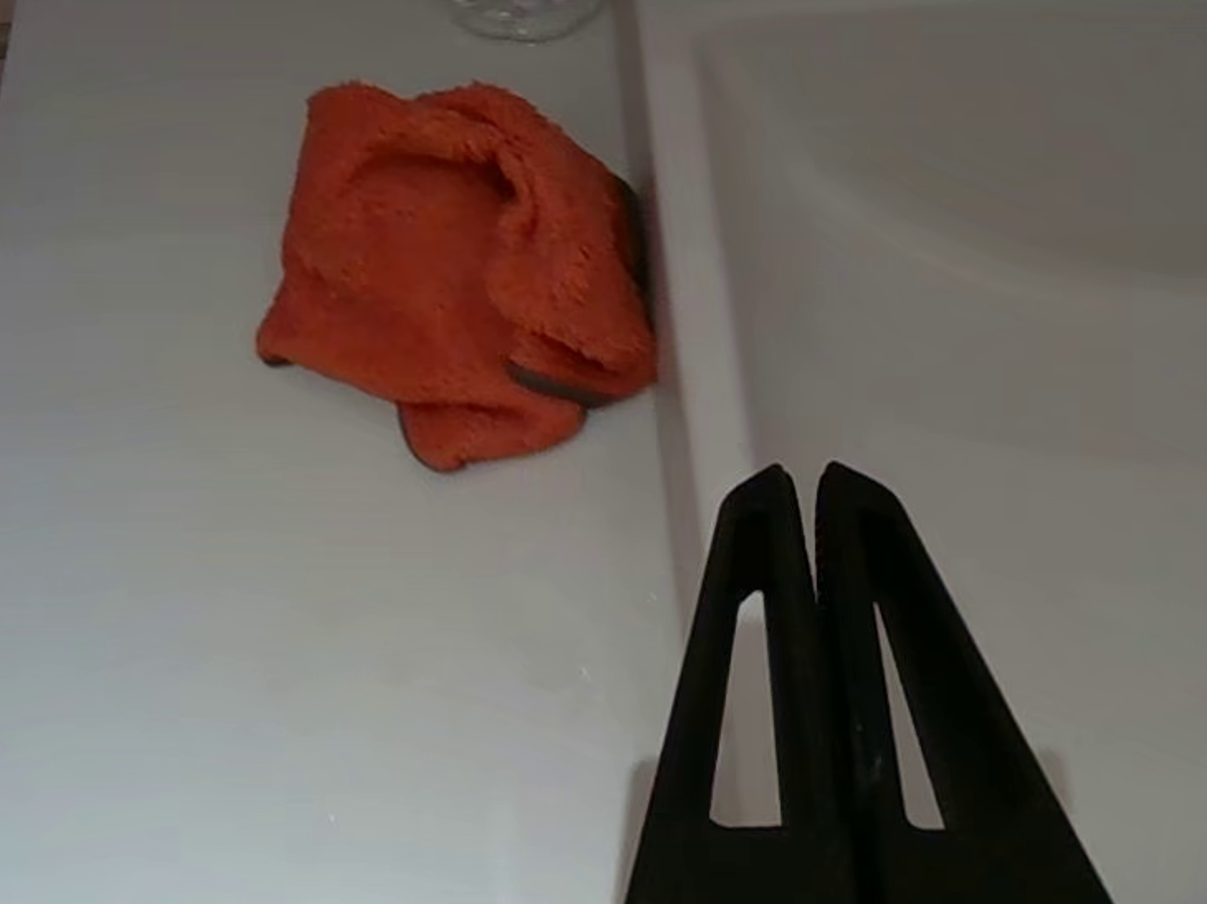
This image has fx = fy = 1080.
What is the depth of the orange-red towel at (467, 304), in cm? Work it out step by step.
Actual span ~ 11.2 cm
Edges: (431, 470), (514, 92)
Span in the image = sqrt((514 - 431)**2 + (470 - 92)**2) = 387 px
Distance from the camera = focal length * actual span / span in the image = 1080 * 11.2 / 387 = 31.3 cm
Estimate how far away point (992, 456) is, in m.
0.394
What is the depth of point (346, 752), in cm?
29.9
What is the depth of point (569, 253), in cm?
30.3
